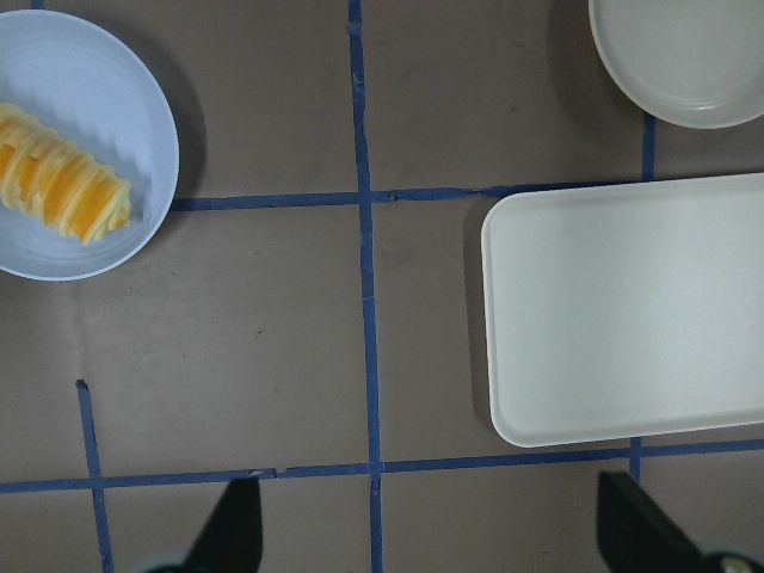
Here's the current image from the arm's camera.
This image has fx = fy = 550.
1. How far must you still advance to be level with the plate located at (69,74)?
28.8cm in the pointing direction.
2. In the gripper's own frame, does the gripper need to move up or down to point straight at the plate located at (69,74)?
The gripper should go up.
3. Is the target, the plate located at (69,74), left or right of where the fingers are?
Left, no doubt.
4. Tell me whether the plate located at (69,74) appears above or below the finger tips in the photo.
The plate located at (69,74) appears above the finger tips in the photo.
